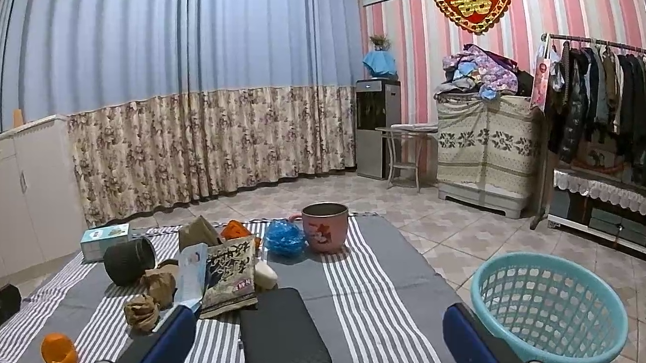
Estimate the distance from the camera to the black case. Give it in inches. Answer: Estimated at 11 inches.
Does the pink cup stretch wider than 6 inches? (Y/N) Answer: N.
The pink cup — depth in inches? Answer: The camera is 19 inches from the pink cup.
